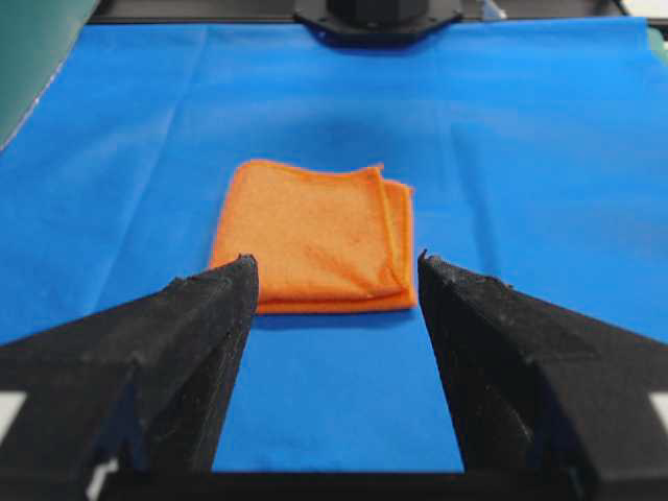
From the lens, the spot at pixel (258, 227) is about 20 in away.
From the lens, the spot at pixel (71, 158) is about 24 in away.
From the lens, the spot at pixel (388, 220) is about 20 in away.
From the lens, the spot at pixel (198, 233) is about 21 in away.
From the lens, the spot at pixel (352, 292) is about 18 in away.
